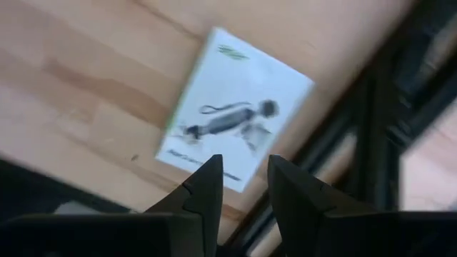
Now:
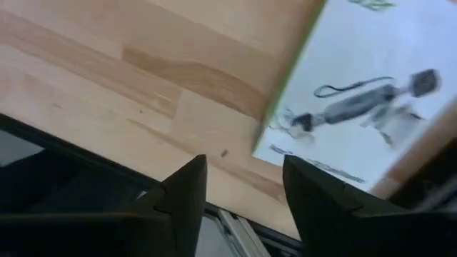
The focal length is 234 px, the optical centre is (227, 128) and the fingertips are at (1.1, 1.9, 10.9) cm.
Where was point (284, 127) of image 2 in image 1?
[179, 135]
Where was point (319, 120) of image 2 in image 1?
[204, 130]
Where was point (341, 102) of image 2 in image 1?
[218, 118]
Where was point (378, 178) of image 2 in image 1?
[249, 177]
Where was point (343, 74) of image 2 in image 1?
[218, 98]
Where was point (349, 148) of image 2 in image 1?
[227, 153]
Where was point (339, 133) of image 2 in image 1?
[219, 141]
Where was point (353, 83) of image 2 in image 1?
[224, 105]
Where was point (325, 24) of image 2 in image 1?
[205, 63]
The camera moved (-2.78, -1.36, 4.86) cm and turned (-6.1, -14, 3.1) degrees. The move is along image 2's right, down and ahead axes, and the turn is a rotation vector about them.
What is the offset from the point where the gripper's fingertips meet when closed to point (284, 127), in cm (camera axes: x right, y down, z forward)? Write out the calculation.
Match in image 1: (179, 135)
Lens distortion: small
With the camera's turn undone = (179, 135) rotated by (6.1, 14, -3.1) degrees = (237, 111)
Parallax in x = 237 − 284 = -47 px
Pixels from centre = 237 − 227 = 10 px
Depth = (focal length × move right − pixels from centre × move ahead) / parallax = (234 × (-2.78) − 10 × 4.86) / (-47) = (-650.52 − 48.6) / (-47) = -699.12 / (-47) = 14.9 cm
Right of the camera = (x − centre x) × depth / focal length = (284 − 227) × 14.9 / 234 = 3.6 cm
Down from the camera = (y − centre y) × depth / focal length = (127 − 128) × 14.9 / 234 = -0.1 cm
Offset = (right, down, depth) − fingertips = (3.6, -0.1, 14.9) − (1.1, 1.9, 10.9) = (2.5, -2.0, 4.0) cm
Between the fingers? no
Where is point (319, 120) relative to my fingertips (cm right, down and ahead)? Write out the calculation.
Match in image 1: (204, 130)
Lens distortion: small
With the camera's turn undone = (204, 130) rotated by (6.1, 14, -3.1) degrees = (261, 105)
Parallax in x = 261 − 319 = -58 px
Pixels from centre = 261 − 227 = 34 px
Depth = (focal length × move right − pixels from centre × move ahead) / parallax = (234 × (-2.78) − 34 × 4.86) / (-58) = (-650.52 − 165.24) / (-58) = -815.76 / (-58) = 14.1 cm
Right of the camera = (x − centre x) × depth / focal length = (319 − 227) × 14.1 / 234 = 5.5 cm
Down from the camera = (y − centre y) × depth / focal length = (120 − 128) × 14.1 / 234 = -0.5 cm
Offset = (right, down, depth) − fingertips = (5.5, -0.5, 14.1) − (1.1, 1.9, 10.9) = (4.4, -2.4, 3.2) cm
Between the fingers? no
